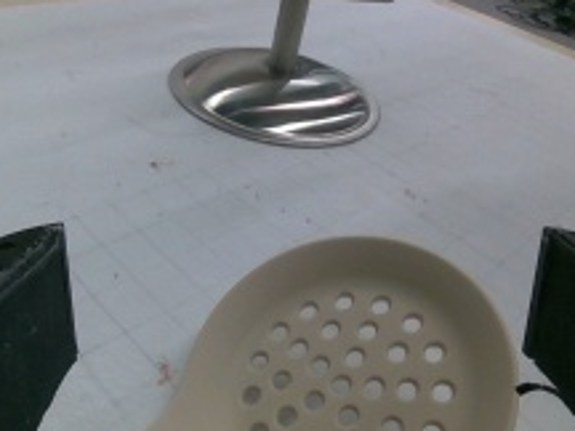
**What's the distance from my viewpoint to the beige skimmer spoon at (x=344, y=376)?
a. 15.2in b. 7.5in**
b

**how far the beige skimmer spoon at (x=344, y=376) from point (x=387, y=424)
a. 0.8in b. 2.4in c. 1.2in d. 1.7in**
a

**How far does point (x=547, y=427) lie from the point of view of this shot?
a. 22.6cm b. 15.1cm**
a

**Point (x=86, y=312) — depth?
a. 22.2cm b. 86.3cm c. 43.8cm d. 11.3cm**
a

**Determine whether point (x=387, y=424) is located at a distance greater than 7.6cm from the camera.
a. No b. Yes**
b

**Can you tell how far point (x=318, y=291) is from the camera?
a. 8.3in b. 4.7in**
a

